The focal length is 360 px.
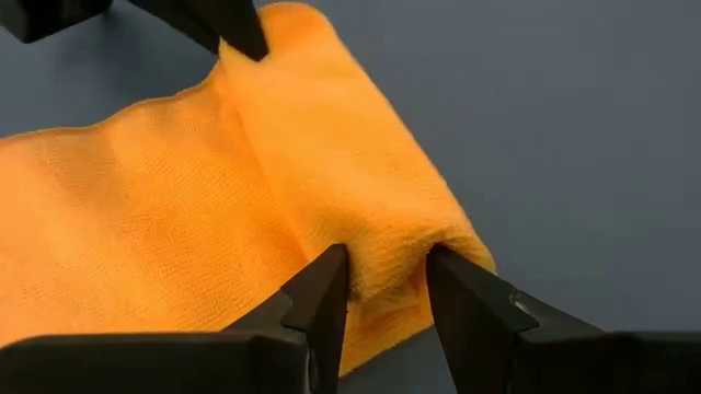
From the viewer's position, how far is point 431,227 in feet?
0.335

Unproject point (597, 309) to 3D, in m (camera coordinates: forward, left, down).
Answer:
(0.133, -0.092, 0.041)

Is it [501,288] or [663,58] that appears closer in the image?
[501,288]

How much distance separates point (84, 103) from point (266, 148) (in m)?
0.117

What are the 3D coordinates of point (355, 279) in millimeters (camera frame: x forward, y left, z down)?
(104, -1, 23)

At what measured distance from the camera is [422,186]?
12.1cm

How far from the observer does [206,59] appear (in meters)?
0.189

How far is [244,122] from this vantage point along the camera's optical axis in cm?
15.2

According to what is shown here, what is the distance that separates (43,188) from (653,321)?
252 mm

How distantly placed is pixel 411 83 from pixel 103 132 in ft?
0.498

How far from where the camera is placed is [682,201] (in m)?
0.151

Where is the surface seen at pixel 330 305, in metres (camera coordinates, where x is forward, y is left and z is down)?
(0.076, 0.005, 0.023)

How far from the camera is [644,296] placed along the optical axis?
134mm

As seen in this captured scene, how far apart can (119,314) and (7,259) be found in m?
0.056

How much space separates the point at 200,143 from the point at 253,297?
0.074 metres

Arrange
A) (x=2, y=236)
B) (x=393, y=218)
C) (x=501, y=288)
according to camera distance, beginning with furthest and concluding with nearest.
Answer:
(x=2, y=236), (x=393, y=218), (x=501, y=288)

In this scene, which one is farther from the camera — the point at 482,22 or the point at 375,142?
the point at 482,22

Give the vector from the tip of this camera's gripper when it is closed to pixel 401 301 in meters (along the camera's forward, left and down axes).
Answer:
(0.012, -0.006, 0.016)

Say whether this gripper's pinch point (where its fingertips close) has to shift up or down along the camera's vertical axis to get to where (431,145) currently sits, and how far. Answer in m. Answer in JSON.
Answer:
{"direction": "up", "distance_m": 0.045}

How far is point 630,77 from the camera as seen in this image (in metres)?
0.182

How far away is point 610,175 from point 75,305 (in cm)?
23.0

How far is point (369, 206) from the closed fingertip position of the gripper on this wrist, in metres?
0.018

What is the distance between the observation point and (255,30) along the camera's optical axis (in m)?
0.153

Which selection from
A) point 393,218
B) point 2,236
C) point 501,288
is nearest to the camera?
point 501,288

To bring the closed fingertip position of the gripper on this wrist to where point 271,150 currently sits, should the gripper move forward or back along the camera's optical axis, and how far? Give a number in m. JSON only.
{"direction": "forward", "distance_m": 0.030}

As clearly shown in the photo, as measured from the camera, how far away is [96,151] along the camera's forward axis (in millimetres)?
161
